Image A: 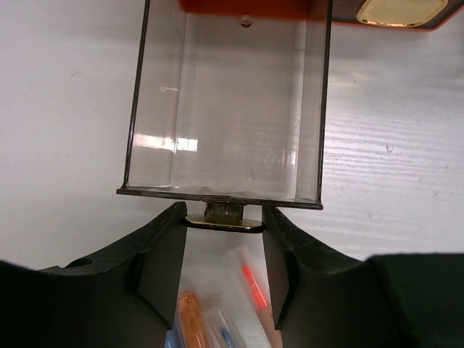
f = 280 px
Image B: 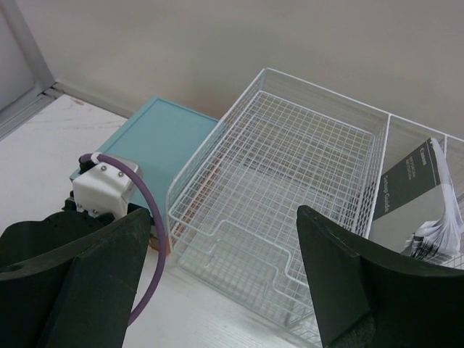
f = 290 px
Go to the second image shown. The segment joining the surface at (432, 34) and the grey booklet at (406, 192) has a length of 209 millimetres.
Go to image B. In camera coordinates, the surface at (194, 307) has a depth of 480 millimetres.
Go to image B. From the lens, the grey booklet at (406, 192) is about 412 millimetres away.
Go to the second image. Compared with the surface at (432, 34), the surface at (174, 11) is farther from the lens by 131 millimetres.
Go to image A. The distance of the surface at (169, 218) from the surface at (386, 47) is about 175 millimetres.
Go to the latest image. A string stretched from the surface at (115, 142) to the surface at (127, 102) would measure 288 millimetres.
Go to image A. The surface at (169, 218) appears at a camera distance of 116 millimetres.
